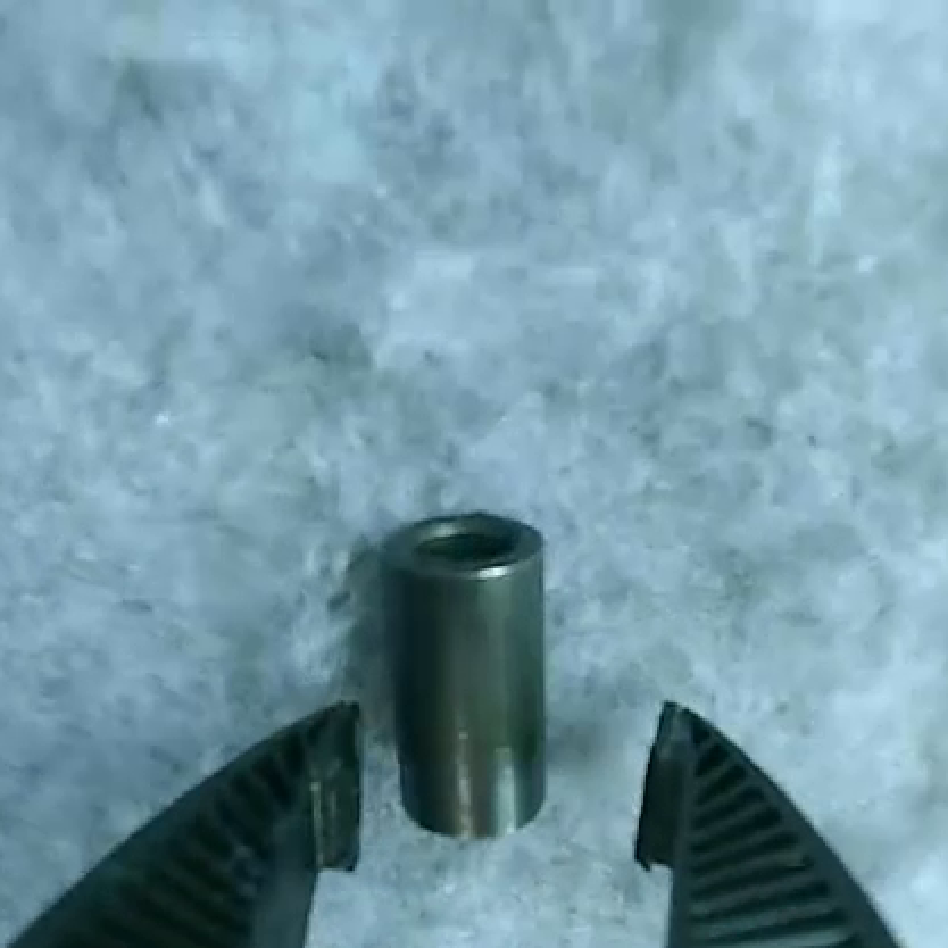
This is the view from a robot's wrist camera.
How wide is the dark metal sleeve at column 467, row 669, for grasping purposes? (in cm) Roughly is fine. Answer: 2 cm
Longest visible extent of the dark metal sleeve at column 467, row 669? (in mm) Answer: 39 mm
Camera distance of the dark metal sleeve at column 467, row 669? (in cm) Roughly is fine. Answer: 11 cm
